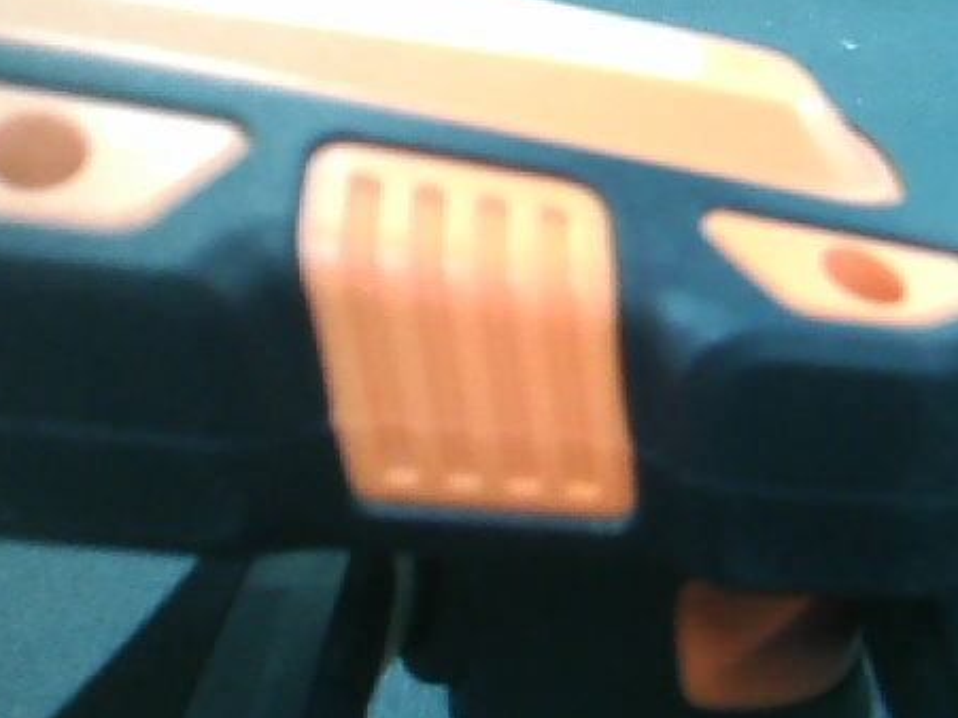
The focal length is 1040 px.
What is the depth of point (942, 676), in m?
0.082
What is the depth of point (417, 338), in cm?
6.0
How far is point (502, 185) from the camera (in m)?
0.064
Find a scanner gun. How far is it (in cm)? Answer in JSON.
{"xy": [498, 309], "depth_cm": 6.0}
